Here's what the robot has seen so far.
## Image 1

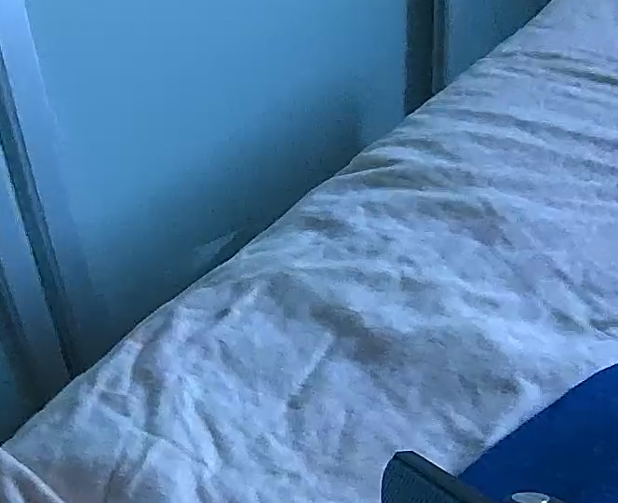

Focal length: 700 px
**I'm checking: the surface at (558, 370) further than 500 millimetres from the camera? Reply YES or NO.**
NO

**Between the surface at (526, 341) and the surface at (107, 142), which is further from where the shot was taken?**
the surface at (107, 142)

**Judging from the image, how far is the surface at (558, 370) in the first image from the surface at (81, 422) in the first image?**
186 millimetres

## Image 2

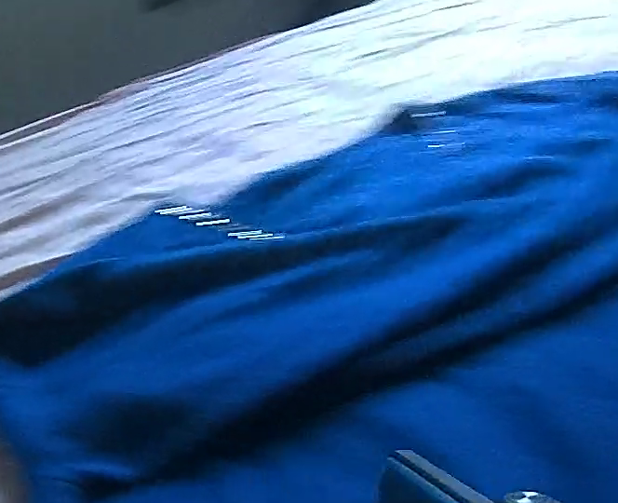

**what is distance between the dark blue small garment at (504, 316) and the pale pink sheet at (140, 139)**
406 millimetres

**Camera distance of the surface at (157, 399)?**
249 millimetres

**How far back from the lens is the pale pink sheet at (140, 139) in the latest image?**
579 millimetres

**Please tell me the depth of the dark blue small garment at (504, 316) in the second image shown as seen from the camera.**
259 millimetres

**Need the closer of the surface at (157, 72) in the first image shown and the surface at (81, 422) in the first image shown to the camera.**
the surface at (81, 422) in the first image shown

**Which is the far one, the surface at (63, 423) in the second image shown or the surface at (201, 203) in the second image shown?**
the surface at (201, 203) in the second image shown

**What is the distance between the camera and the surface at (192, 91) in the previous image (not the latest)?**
703 millimetres

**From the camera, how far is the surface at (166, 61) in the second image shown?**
1555 millimetres

